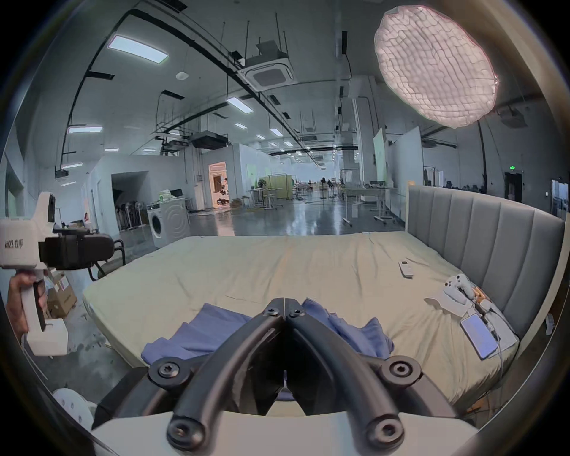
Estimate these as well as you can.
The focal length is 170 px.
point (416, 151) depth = 206 centimeters
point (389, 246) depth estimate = 87 centimeters
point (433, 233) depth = 71 centimeters
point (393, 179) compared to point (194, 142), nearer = Point (393, 179)
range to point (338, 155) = 693 centimeters
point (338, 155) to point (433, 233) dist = 723 centimeters
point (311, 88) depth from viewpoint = 542 centimeters
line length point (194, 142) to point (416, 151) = 783 centimeters
